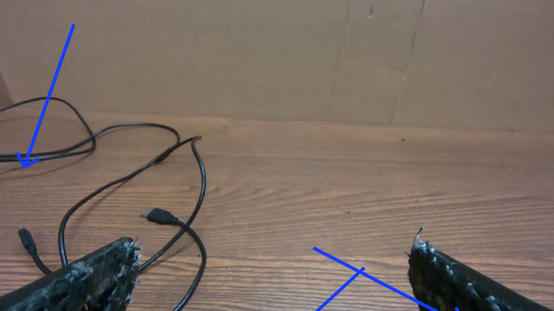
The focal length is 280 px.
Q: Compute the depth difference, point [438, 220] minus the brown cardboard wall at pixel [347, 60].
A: -20.5 centimeters
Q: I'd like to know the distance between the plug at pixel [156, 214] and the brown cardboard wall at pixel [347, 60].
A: 46.0 centimeters
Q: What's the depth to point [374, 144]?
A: 55.1 centimeters
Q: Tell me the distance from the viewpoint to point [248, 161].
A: 46.3 centimeters
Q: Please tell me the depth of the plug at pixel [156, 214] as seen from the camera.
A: 33.3 centimeters
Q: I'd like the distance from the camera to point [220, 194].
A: 38.4 centimeters
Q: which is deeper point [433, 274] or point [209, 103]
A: point [209, 103]
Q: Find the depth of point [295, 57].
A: 56.6 centimeters
